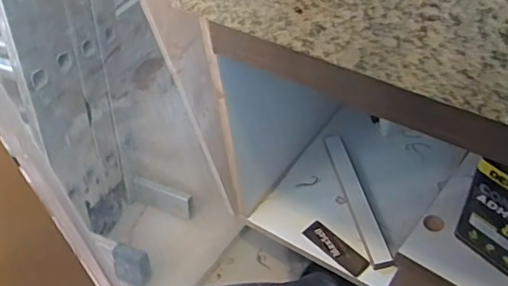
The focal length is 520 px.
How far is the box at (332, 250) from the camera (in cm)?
96.8
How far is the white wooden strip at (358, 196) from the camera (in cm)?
102.4
